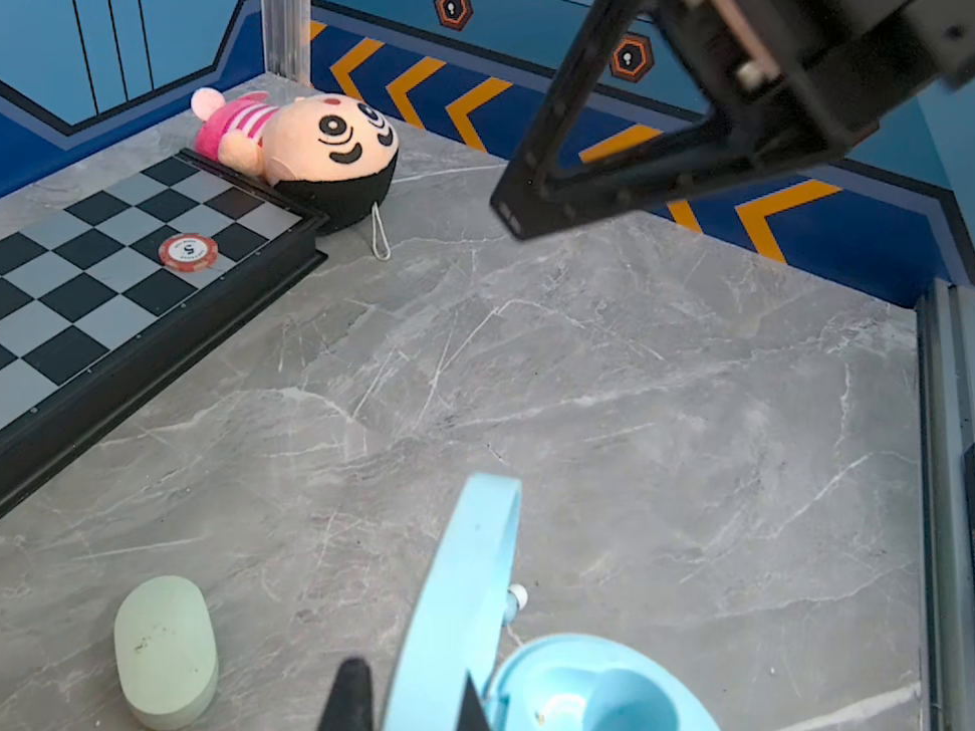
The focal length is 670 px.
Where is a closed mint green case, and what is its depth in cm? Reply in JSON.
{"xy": [164, 651], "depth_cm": 29.2}
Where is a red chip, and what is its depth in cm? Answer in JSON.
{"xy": [189, 252], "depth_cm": 47.7}
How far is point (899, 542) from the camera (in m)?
0.40
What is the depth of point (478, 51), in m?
0.74
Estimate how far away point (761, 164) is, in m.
0.15
